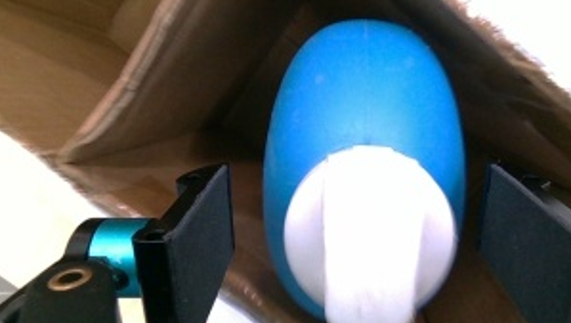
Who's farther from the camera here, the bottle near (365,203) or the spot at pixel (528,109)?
The spot at pixel (528,109).
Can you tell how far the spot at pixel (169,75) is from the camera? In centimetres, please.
13.0 centimetres.
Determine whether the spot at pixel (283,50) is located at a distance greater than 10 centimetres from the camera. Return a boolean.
True
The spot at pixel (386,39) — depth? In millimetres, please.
108 millimetres.
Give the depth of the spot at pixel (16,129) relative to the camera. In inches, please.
4.5 inches.
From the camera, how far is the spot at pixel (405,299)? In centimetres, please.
6.8 centimetres.
